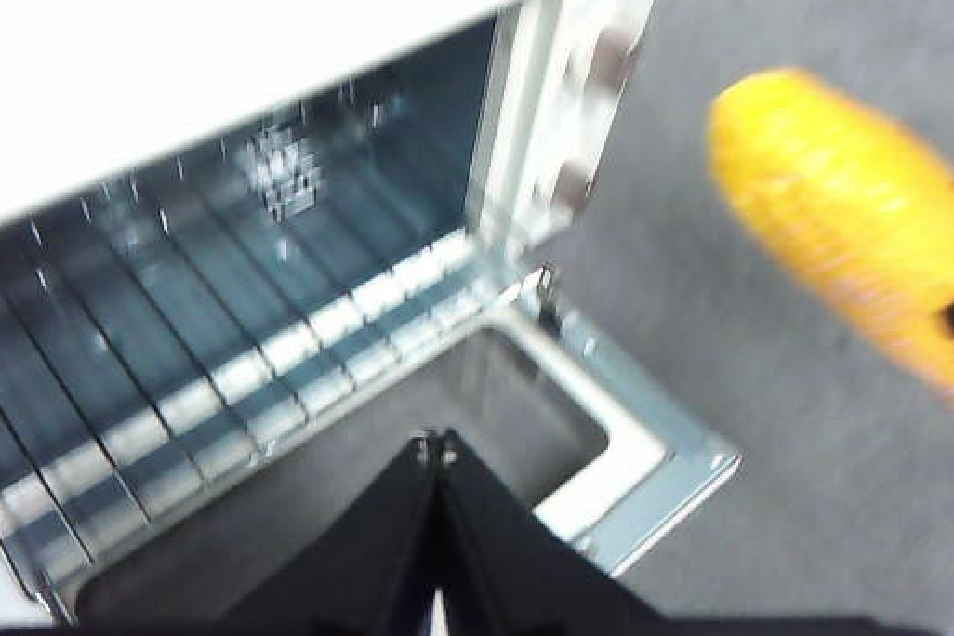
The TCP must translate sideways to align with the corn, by 11.2 cm right.
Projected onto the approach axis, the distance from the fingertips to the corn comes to 10.7 cm.
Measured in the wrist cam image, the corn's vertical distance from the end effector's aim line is 0.5 cm up.
